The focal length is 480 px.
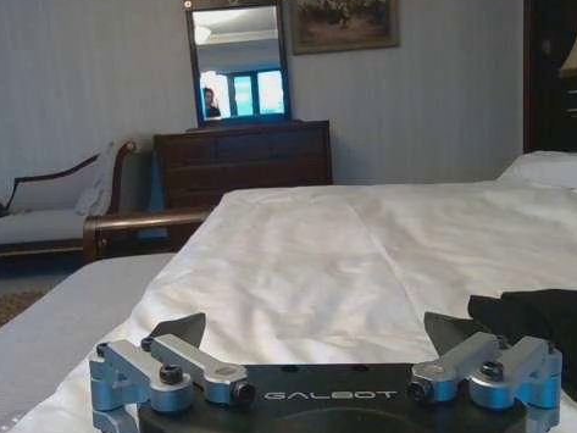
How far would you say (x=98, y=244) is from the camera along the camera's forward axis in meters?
1.75

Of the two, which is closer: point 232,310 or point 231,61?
point 232,310

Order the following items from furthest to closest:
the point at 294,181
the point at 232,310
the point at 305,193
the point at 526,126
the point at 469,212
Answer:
the point at 526,126, the point at 294,181, the point at 305,193, the point at 469,212, the point at 232,310

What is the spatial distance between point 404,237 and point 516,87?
3.32m

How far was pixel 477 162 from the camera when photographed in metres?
3.76

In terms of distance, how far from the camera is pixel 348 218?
43.31 inches

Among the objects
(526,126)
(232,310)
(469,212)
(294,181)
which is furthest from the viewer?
(526,126)

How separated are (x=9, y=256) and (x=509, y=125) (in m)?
3.70

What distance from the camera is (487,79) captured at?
3.66 metres

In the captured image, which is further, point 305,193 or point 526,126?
point 526,126

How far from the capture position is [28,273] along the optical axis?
10.666 ft

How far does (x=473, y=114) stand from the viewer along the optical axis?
12.136 feet

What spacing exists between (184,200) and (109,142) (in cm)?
88.6

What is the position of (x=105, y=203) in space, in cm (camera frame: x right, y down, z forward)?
(-113.9, -8.5, 300.3)

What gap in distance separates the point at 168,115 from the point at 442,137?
209.7 cm

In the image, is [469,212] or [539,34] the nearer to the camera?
[469,212]

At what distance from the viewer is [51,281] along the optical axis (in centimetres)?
304.0

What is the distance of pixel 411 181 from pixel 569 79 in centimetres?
132.0

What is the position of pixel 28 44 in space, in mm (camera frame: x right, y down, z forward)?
(-1900, -1260, 3496)

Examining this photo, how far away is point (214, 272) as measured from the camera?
78.8 cm

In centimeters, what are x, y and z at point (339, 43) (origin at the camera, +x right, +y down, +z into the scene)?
(38.3, -129.1, 356.6)

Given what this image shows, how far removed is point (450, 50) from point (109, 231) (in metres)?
2.95

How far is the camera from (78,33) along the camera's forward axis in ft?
11.46
